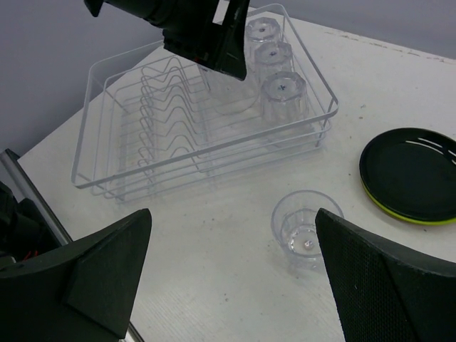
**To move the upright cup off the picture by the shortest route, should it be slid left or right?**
right

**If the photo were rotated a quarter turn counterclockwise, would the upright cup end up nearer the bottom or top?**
top

